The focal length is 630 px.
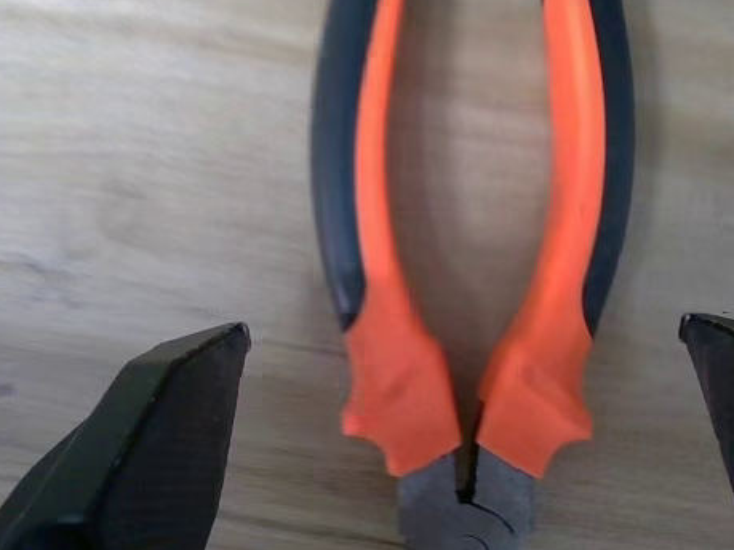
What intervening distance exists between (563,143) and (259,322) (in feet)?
0.22

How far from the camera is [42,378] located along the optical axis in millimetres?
130

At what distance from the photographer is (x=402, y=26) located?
0.12 m

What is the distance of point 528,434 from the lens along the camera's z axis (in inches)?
4.09

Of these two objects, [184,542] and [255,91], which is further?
[255,91]

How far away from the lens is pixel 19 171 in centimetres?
12.9

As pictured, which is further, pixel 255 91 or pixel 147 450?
pixel 255 91

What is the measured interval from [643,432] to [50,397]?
12.0cm

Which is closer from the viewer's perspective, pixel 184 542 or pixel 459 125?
pixel 184 542

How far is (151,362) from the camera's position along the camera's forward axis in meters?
0.08

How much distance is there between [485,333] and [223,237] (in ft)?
0.18

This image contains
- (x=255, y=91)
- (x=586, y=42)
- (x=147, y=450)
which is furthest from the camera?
(x=255, y=91)

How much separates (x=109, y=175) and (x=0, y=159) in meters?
0.02

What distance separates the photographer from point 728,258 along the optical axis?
0.393 ft

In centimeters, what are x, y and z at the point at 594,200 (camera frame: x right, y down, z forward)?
(3.8, -1.2, 10.4)

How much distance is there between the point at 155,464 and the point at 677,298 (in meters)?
0.10

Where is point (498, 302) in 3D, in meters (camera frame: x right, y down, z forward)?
(0.025, 0.005, 0.120)

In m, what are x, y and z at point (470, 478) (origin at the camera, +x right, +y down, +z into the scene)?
(0.018, 0.035, 0.108)

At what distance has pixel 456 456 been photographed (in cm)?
11.0

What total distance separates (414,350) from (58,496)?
0.06 metres

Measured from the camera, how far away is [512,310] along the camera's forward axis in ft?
0.39

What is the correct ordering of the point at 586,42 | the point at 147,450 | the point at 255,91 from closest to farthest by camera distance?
the point at 147,450 → the point at 586,42 → the point at 255,91

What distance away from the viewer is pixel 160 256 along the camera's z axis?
0.420 feet
